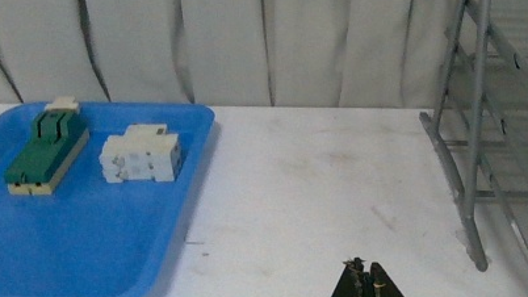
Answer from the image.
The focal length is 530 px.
Would the green-topped block seen at (47, 150) go between two walls 4 cm apart?
A: Yes
B: No

B

how far away is the green-topped block seen at (47, 150) from the camera in this shot
A: 93.4 cm
B: 247.7 cm
C: 152.1 cm
D: 57.3 cm

D

Does the white component seen at (141, 153) have a width larger than 5.6 cm?
A: No
B: Yes

B

Please compare the rack seen at (476, 104) and the white component seen at (141, 153) and say which is nearer to the camera.
A: the rack
B: the white component

A

